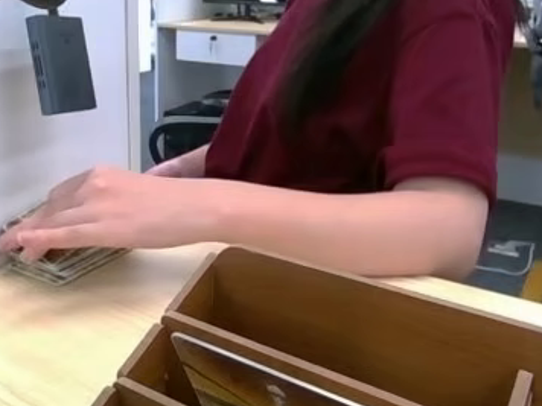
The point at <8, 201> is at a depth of 19.1 inches.
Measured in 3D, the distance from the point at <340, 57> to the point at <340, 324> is 20.3 inches.
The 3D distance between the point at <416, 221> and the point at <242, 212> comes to 5.1 inches.
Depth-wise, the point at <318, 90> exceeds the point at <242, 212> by 8.9 inches.
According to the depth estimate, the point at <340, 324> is 8.3 inches from the camera.
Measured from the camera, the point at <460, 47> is 23.8 inches away.
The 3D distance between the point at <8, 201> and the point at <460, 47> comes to 16.1 inches.
